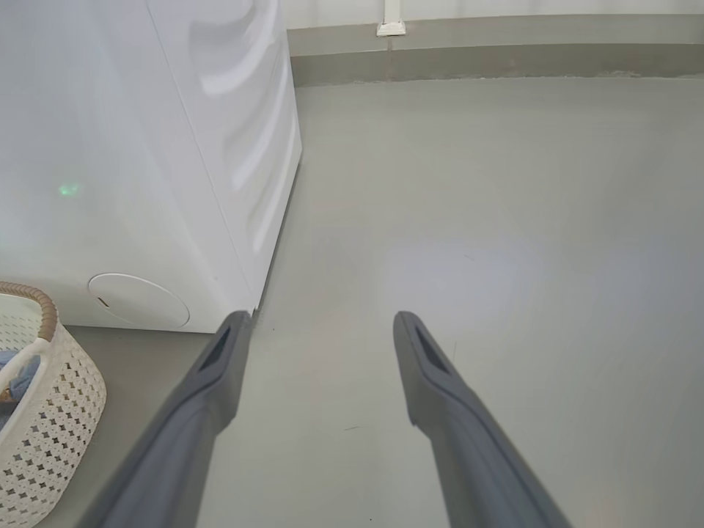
I need to know: is the surface at column 644, row 425 over 6 inches from the camera?
yes
How far is the surface at column 599, row 437 from me, looking through this camera? I need it in inches. No need to be exact.
14 inches
Estimate depth: the surface at column 121, row 166. I need it in inches. No need to be exact.
9 inches
How much further from the camera does the surface at column 668, row 312 appear to be than the surface at column 581, row 419? I need it in inches. No need to be exact.
3 inches
